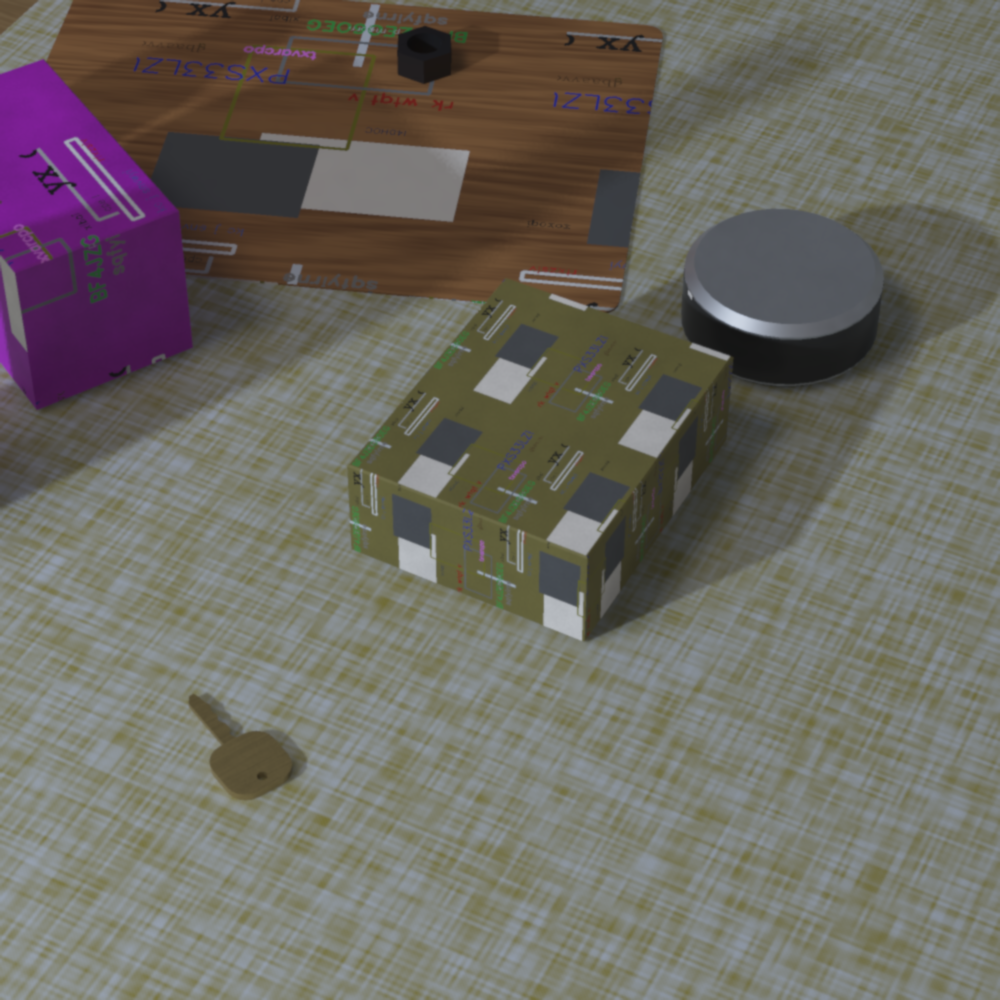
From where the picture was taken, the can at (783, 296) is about 113.3 cm away.
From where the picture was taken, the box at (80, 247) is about 108.9 cm away.
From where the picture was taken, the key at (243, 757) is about 99.4 cm away.
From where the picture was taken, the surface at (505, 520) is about 102.0 cm away.
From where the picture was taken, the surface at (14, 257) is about 108.4 cm away.
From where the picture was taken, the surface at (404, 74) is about 129.9 cm away.
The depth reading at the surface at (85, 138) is 114.0 cm.
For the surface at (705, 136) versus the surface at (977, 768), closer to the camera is the surface at (977, 768).
